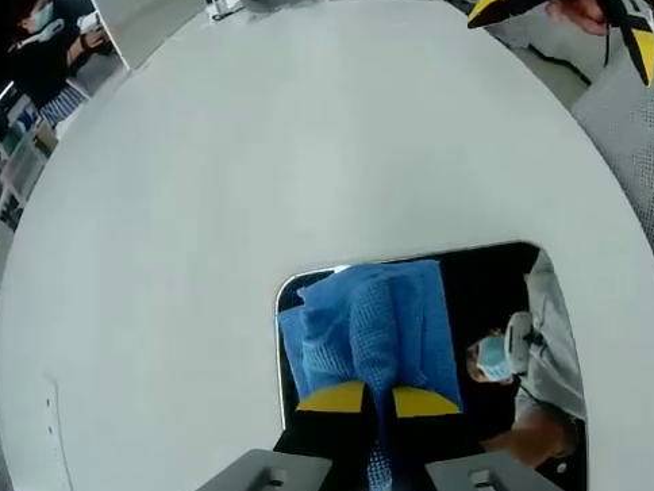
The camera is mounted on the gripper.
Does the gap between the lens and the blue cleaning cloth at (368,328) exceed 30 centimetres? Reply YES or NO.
NO
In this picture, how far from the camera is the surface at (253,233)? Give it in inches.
around 7.5 inches
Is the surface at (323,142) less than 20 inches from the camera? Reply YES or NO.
YES
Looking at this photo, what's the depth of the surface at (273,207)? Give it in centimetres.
around 19.6 centimetres
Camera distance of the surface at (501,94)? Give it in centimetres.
around 21.0 centimetres
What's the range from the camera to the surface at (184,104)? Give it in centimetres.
around 32.9 centimetres
